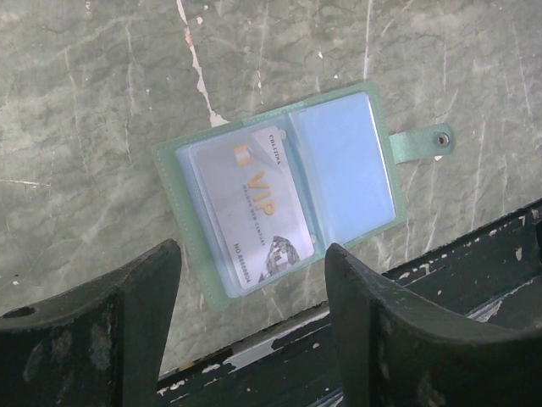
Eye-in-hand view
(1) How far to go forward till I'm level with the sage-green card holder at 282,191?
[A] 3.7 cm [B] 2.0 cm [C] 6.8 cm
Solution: C
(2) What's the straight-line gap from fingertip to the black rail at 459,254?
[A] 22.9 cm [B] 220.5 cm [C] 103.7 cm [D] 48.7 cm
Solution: A
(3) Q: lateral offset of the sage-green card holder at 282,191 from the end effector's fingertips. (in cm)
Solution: Right 1.5 cm
